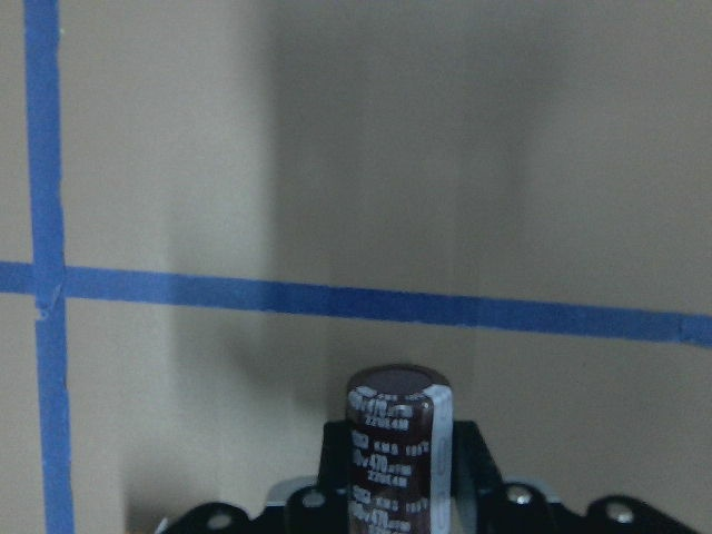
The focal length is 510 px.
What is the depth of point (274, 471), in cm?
17.1
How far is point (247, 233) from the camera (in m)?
0.158
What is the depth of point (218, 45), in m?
0.149
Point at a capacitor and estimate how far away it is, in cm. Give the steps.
Location: (398, 405)
Endpoints: (352, 448), (451, 448)
Size in pixels = 451 - 352 = 99 px
Actual size: about 2.8 cm
Depth = focal length * actual size / size in pixels = 510 * 2.8 / 99 = 14.4 cm
